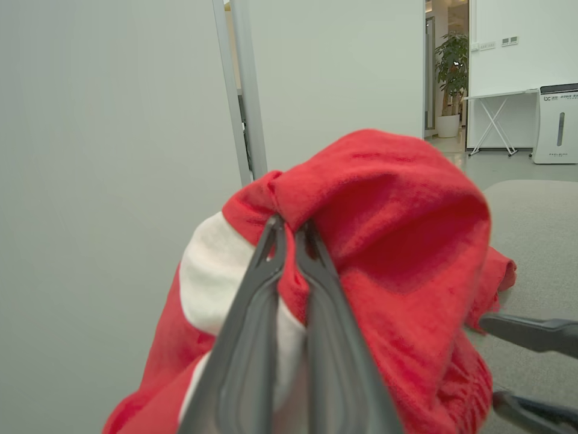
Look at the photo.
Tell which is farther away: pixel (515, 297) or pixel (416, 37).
Pixel (416, 37).

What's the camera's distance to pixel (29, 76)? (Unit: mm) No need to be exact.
410 millimeters.

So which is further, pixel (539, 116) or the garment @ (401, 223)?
Pixel (539, 116).

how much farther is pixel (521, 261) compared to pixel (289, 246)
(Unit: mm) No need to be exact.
462 millimeters.

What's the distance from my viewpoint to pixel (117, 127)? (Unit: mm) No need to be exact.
508 millimeters.

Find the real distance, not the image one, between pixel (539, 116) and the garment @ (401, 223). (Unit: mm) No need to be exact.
3616 millimeters.

